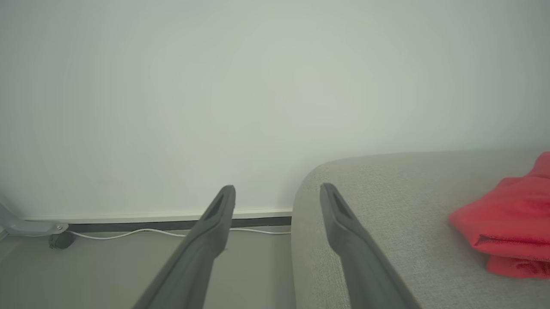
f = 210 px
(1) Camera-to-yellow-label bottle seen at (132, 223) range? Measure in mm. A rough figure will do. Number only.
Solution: can't see any yellow-label bottle
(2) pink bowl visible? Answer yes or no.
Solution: no
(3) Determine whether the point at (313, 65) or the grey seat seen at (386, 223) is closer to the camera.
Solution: grey seat seen at (386, 223)
